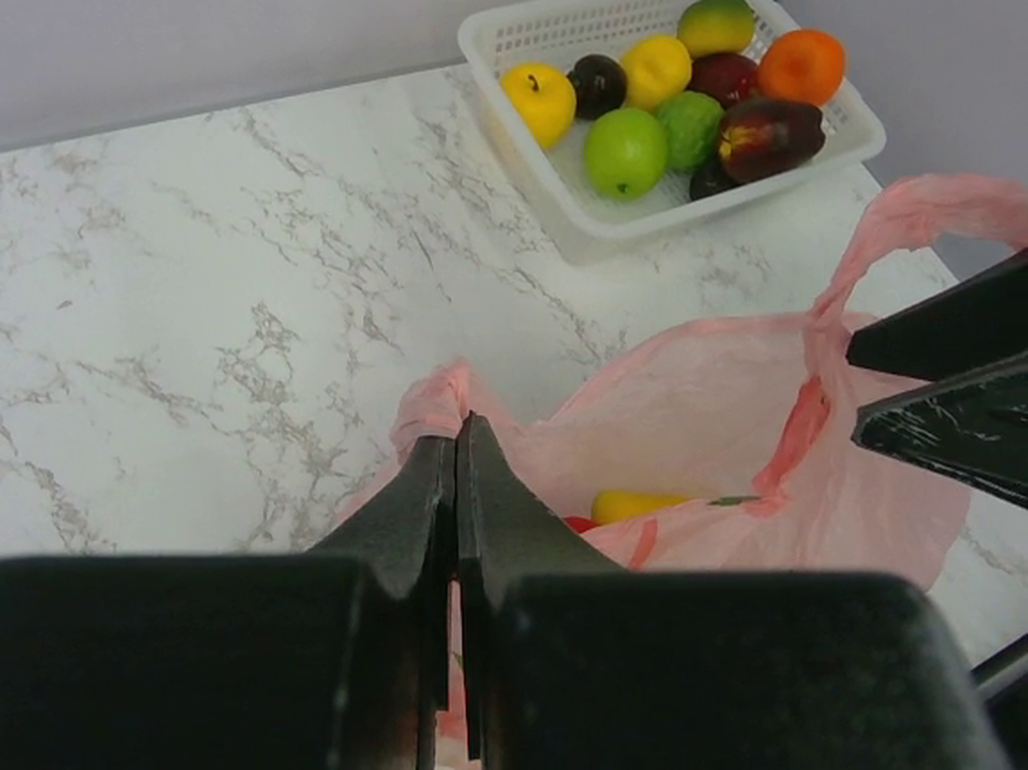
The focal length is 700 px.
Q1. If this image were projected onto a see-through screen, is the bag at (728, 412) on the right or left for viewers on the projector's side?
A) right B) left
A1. A

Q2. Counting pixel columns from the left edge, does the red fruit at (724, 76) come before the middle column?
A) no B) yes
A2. A

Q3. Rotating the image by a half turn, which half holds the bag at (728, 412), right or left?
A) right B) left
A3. B

